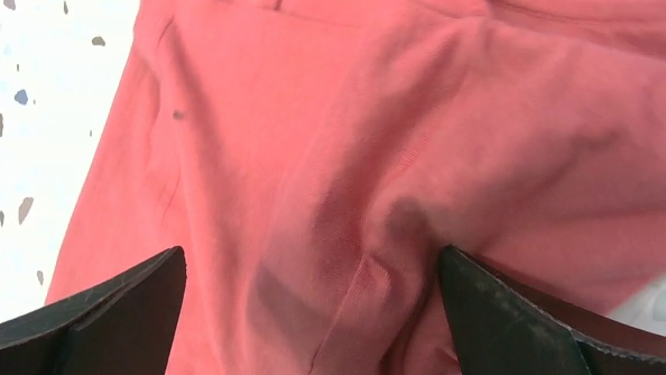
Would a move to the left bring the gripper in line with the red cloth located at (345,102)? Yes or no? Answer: No.
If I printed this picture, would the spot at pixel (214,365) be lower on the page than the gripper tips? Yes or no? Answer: Yes.
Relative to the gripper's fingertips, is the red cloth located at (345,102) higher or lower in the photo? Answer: Higher.
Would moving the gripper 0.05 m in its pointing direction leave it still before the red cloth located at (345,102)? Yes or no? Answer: No.
